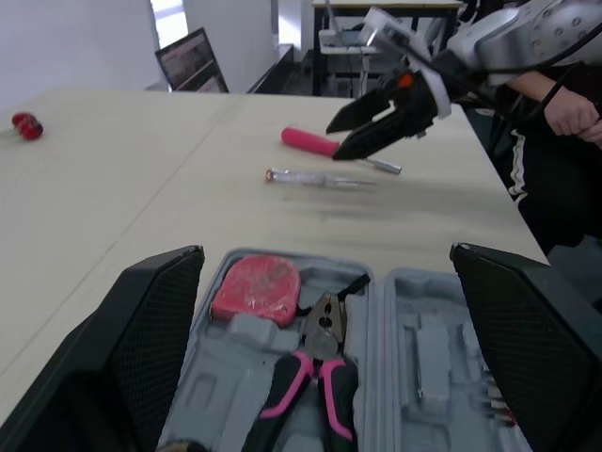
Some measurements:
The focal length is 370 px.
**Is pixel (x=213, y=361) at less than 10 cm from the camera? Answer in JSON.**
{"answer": false}

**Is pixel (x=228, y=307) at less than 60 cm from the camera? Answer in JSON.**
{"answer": true}

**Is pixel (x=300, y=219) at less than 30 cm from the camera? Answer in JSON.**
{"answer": false}

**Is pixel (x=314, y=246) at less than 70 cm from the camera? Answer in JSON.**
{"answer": true}

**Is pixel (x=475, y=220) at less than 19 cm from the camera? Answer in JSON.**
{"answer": false}

